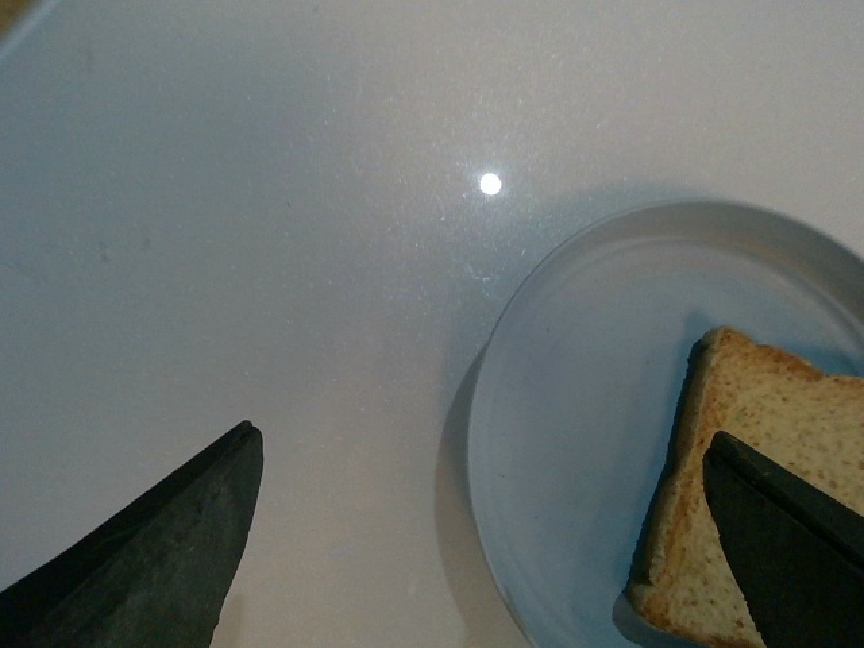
Tell me the x, y, z offset in cm from the gripper's fingertips to the bread, along camera axes x right, y down, z forward.
(11.3, 0.1, 10.2)
